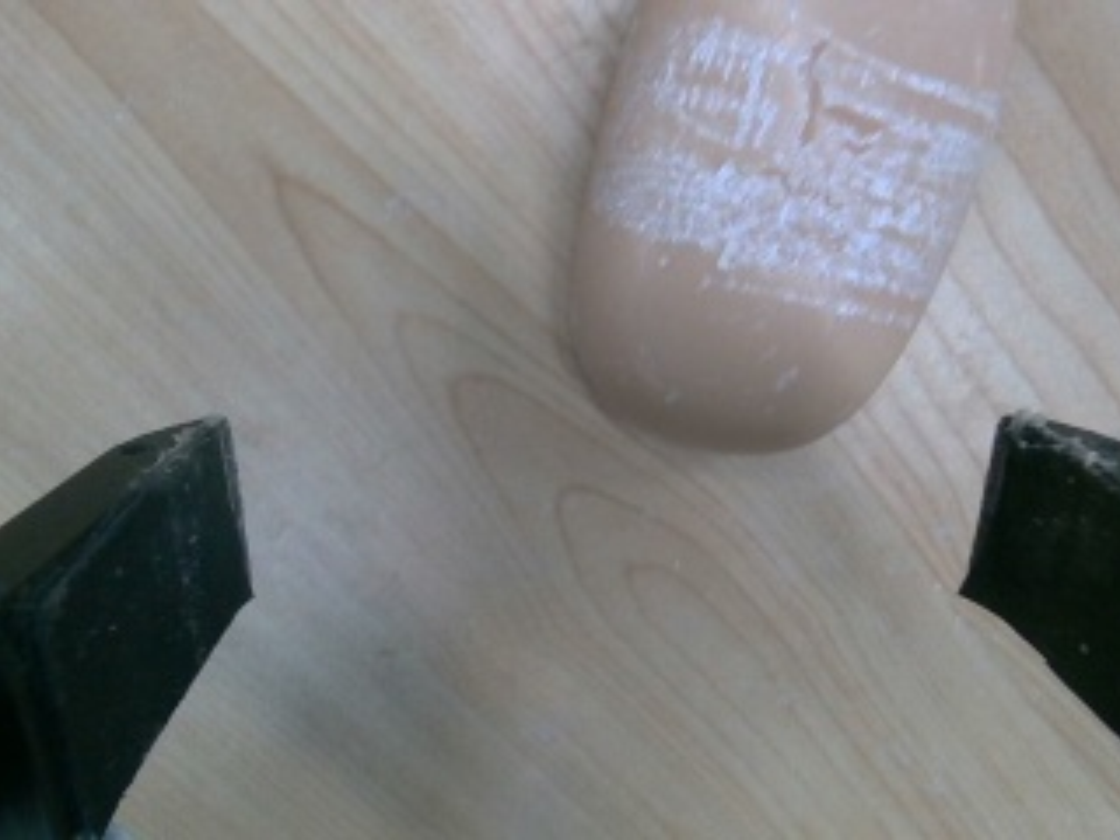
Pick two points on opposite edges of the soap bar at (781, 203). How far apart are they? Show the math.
Actual size ≈ 5.2 cm
Edges: (597, 158), (951, 246)
Size in the image = √((951 − 597)² + (246 − 158)²) = 365 px
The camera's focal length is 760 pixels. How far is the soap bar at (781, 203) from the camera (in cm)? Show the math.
Distance from the camera = focal length × actual size ÷ size in the image = 760 × 5.2 ÷ 365 = 10.8 cm
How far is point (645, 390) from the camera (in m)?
0.12
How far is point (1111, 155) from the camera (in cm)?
13.2
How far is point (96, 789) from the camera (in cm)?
6.2
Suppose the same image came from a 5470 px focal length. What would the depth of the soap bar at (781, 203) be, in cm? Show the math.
Distance from the camera = focal length × actual size ÷ size in the image = 5470 × 5.2 ÷ 365 = 77.9 cm
